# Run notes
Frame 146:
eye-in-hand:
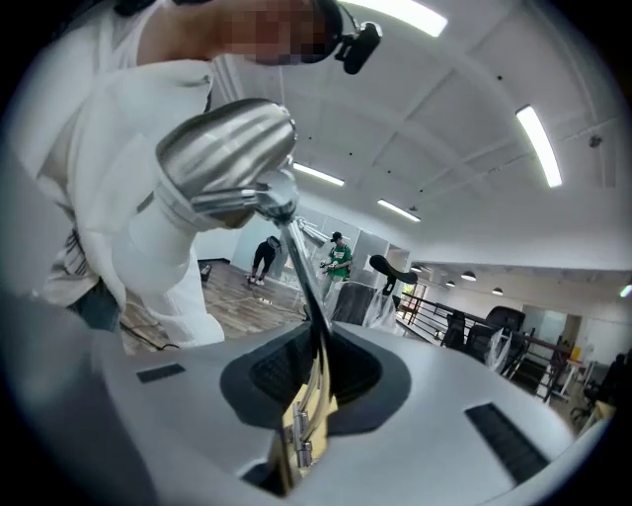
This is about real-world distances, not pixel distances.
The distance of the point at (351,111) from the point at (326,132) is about 0.83 m.
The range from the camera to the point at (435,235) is 3.73 m.
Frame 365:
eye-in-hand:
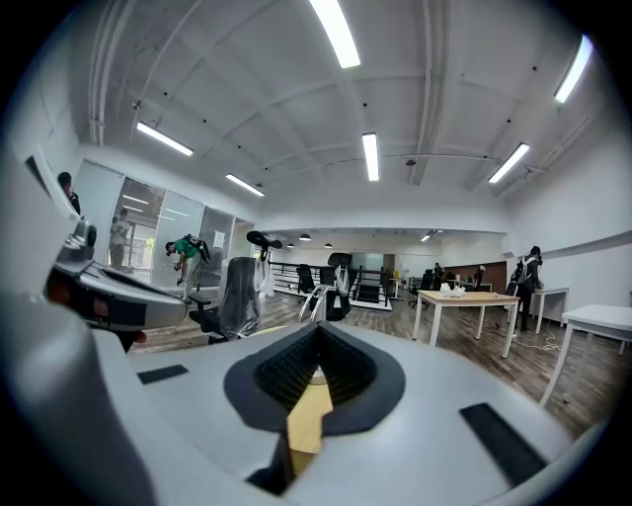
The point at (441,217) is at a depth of 3.10 m.
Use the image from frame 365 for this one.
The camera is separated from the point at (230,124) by 2.45 m.
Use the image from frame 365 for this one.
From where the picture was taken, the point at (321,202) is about 4.51 m away.
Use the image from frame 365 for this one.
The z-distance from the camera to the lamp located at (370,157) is 2.17 m.
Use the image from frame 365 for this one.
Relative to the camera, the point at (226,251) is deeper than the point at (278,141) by 1.23 m.
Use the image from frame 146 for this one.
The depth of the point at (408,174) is 3.21 m.
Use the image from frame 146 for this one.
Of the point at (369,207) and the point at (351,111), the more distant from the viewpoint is the point at (369,207).
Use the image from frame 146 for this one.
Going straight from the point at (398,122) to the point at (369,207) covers 2.90 m.
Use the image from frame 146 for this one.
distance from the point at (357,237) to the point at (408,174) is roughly 2.31 m
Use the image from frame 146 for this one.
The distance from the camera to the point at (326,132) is 2.87 m.
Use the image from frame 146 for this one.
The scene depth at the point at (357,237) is 4.59 m.
